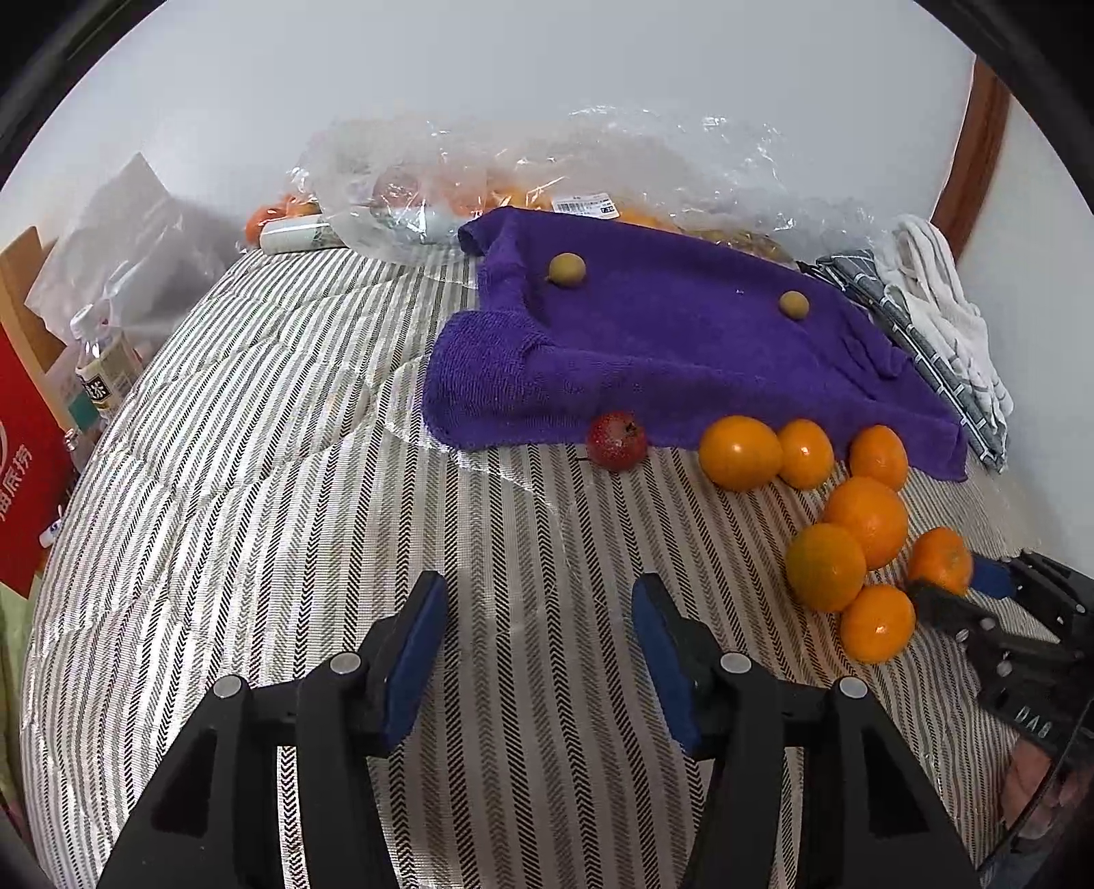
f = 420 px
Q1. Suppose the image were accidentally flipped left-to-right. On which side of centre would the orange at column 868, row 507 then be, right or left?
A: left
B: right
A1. A

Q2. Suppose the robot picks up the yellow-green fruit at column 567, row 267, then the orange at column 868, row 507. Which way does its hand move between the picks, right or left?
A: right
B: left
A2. A

